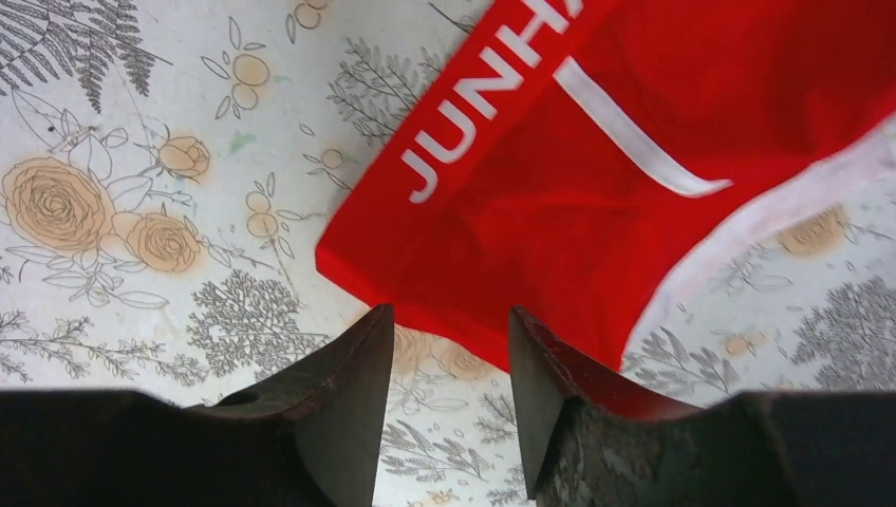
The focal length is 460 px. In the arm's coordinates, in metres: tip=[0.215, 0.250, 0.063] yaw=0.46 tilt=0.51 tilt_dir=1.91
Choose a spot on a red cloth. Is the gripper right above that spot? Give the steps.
Red cloth: at (751, 81)
Spot straight below the gripper: (444, 267)
Offset right in the image ~ 0.108 m
Offset up in the image ~ 0.069 m
Image right, in the arm's axes = (cos(yaw), sin(yaw)) = (cos(0.46), sin(0.46)) = (0.896, 0.444)
Image up, in the arm's axes = (-sin(yaw), cos(yaw)) = (-0.444, 0.896)
Move = offset right * image right + offset up * image up = 0.108 * (0.896, 0.444) + 0.069 * (-0.444, 0.896) = (0.066, 0.110) m
Goal = tip + move = (0.215, 0.250) + (0.066, 0.110) = (0.281, 0.360) m
Distance to move = sqrt(0.066**2 + 0.110**2) = 0.128 m
Lined up (within 0.02 m)? 0.128 >= 0.02, so no
